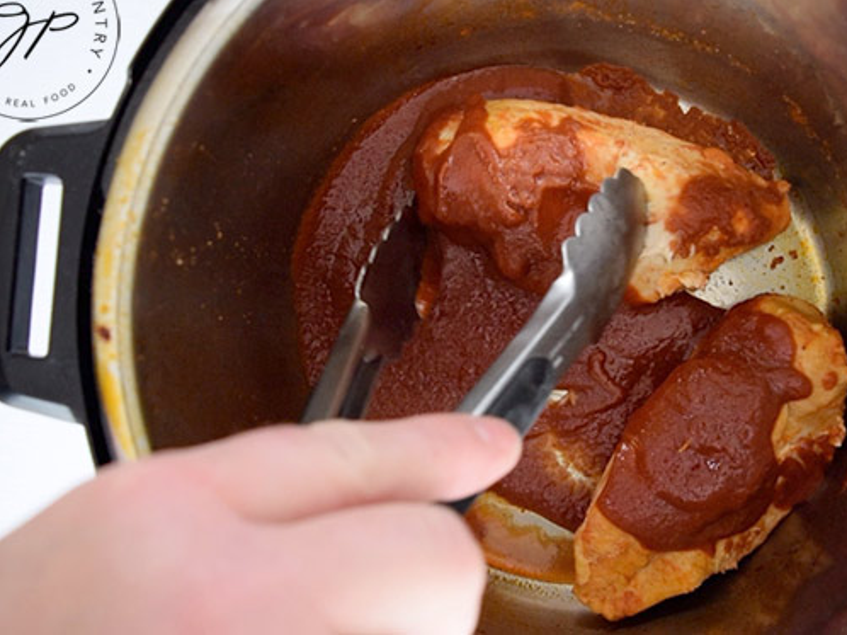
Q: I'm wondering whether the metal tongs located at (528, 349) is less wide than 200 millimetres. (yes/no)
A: yes
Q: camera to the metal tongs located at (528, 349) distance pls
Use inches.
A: 14.9 inches, roughly.
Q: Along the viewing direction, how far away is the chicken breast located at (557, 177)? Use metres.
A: Close to 0.437 metres.
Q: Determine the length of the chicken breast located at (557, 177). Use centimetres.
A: Around 14.2 centimetres long.
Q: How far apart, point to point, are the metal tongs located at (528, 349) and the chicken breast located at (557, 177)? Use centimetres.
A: About 8.4 centimetres apart.
